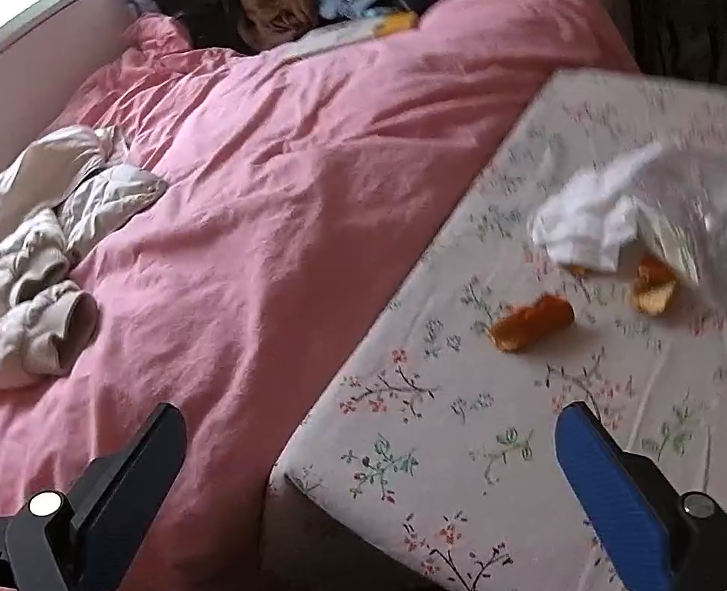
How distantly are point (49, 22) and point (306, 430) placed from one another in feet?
4.76

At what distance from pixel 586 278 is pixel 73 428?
1.221 feet

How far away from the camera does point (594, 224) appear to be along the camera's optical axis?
270mm

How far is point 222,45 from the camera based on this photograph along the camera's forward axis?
101.3 centimetres

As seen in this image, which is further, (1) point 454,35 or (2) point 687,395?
(1) point 454,35

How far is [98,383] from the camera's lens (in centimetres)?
30.2

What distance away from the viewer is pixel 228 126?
57.9 centimetres

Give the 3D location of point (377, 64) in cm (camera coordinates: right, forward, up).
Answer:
(1.6, 50.1, 27.5)

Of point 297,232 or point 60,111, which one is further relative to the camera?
point 60,111

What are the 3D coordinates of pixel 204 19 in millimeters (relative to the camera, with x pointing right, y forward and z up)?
(-419, 993, 718)

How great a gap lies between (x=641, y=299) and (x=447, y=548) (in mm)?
179

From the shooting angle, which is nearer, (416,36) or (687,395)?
(687,395)

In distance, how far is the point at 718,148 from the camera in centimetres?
29.4

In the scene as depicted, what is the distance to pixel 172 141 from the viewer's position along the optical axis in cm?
66.5

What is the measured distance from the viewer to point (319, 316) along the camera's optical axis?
31.9 centimetres

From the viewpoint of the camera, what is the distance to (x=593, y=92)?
1.314ft

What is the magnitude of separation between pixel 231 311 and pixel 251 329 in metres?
0.03

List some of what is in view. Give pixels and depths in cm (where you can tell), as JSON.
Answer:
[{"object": "white tissue", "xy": [596, 219], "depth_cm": 27.1}, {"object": "clear container", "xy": [722, 219]}, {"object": "pink duvet", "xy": [260, 212], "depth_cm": 37.1}]
